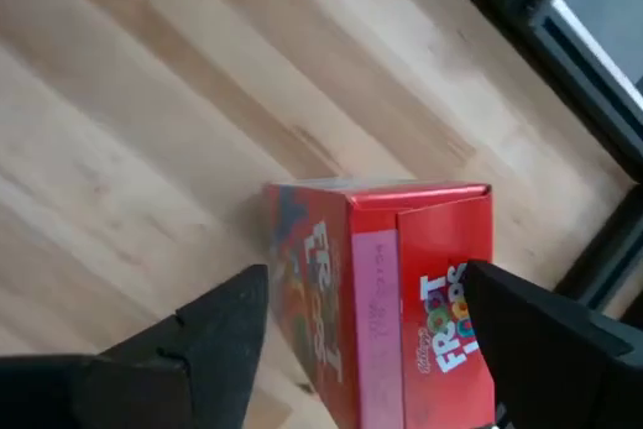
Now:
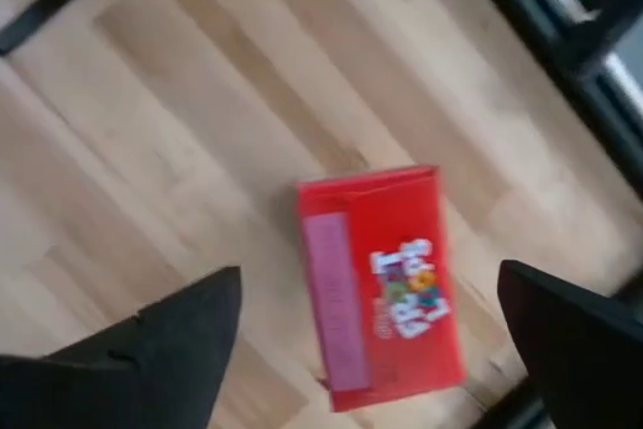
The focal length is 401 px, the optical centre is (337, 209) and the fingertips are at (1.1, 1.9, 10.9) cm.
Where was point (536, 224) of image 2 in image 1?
[503, 182]
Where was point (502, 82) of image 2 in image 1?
[448, 38]
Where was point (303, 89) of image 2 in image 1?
[237, 71]
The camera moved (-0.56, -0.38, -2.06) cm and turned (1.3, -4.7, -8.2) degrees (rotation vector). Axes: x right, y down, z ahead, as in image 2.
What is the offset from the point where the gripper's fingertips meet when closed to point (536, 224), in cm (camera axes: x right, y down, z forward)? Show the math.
In image 1: (503, 182)
Lens distortion: small
With the camera's turn undone = (503, 182) rotated by (-1.3, 4.7, 8.2) degrees = (544, 217)
Parallax in x = 544 - 536 = 8 px, too small to triangulate
Depth: about 25.1 cm
Right of the camera = (x - centre x) * depth / focal length = (536 - 337) * 25.1 / 401 = 12.5 cm
Down from the camera = (y - centre y) * depth / focal length = (224 - 209) * 25.1 / 401 = 0.9 cm
Offset = (right, down, depth) - fingertips = (12.5, 0.9, 25.1) - (1.1, 1.9, 10.9) = (11.4, -1.0, 14.2) cm
If I closed now, would that point be between the fingertips? no
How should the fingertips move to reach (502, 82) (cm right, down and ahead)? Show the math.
In image 1: (448, 38)
Lens distortion: small
With the camera's turn undone = (448, 38) rotated by (-1.3, 4.7, 8.2) degrees = (506, 64)
Parallax in y = 64 - 82 = -18 px
Pixels from centre = 64 - 209 = -145 px
Depth = (focal length * move down - pixels from centre * move ahead) / parallax = (401 * (-0.38) - (-145) * (-2.06)) / (-18) = (-152.38 - 298.7) / (-18) = -451.08 / (-18) = 25.1 cm
Right of the camera = (x - centre x) * depth / focal length = (502 - 337) * 25.1 / 401 = 10.3 cm
Down from the camera = (y - centre y) * depth / focal length = (82 - 209) * 25.1 / 401 = -7.9 cm
Offset = (right, down, depth) - fingertips = (10.3, -7.9, 25.1) - (1.1, 1.9, 10.9) = (9.2, -9.8, 14.2) cm
If I closed now, would that point be between the fingertips? no
